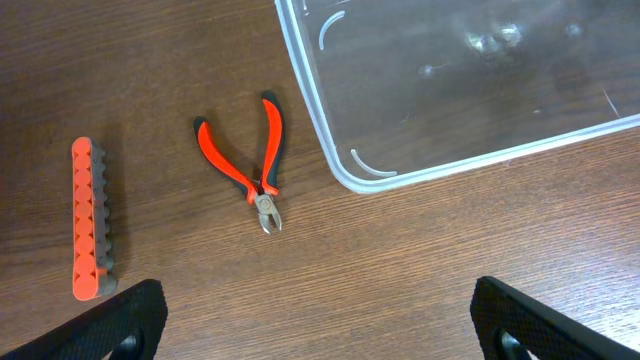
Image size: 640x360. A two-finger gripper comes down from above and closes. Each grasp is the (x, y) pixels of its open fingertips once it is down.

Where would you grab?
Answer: [[65, 191], [133, 177]]

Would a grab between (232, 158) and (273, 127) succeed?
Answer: No

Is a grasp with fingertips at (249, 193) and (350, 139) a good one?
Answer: No

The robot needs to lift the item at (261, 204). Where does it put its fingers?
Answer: [[192, 142], [289, 174]]

